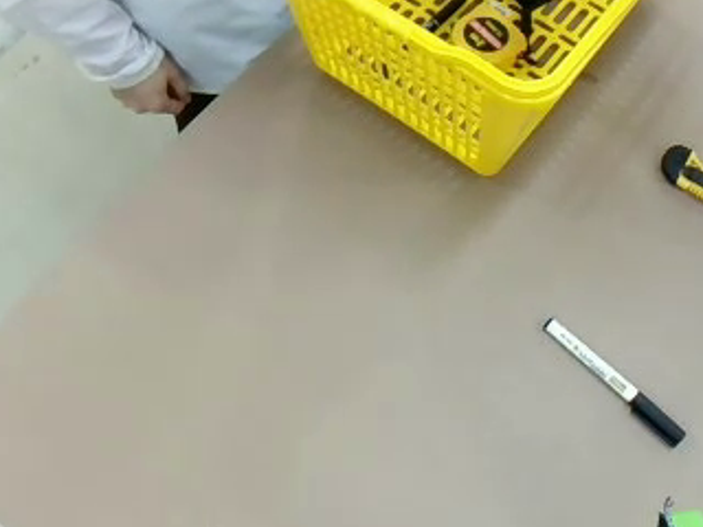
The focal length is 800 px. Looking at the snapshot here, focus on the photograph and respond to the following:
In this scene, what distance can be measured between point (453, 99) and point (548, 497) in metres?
0.293

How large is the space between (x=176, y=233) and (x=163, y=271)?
3.3 cm

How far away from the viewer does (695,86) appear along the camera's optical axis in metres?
0.671

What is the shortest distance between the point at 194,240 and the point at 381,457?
0.746 ft

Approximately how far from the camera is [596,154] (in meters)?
0.647

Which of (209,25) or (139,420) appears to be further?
(209,25)

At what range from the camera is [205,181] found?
650 mm

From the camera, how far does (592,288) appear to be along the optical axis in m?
0.606

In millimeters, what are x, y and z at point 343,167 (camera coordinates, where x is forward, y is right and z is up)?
(649, -7, 78)

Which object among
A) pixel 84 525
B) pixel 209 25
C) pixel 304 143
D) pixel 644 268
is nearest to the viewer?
pixel 84 525

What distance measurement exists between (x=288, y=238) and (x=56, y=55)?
141.6 cm

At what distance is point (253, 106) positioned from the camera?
2.210 ft

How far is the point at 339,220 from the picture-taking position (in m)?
0.633

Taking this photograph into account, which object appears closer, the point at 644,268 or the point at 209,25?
the point at 644,268

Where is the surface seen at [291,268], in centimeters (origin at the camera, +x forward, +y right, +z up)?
(62.0, -4.7, -0.4)

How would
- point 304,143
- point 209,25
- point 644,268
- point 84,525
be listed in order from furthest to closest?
point 209,25, point 304,143, point 644,268, point 84,525

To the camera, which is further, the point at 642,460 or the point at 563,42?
the point at 563,42

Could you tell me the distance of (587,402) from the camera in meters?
0.573

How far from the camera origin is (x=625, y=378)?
1.900 feet

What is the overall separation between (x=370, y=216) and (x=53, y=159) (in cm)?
125.7

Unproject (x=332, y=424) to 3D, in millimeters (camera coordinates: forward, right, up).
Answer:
(575, -14, -118)

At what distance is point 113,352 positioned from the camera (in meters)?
0.601

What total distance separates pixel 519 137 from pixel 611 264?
0.427 ft
